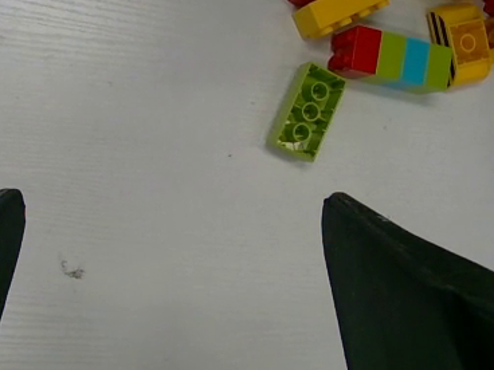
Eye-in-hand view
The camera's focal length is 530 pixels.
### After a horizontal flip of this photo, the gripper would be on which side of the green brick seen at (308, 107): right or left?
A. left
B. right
B. right

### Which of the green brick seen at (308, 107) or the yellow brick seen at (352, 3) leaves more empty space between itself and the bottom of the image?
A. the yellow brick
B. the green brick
A. the yellow brick

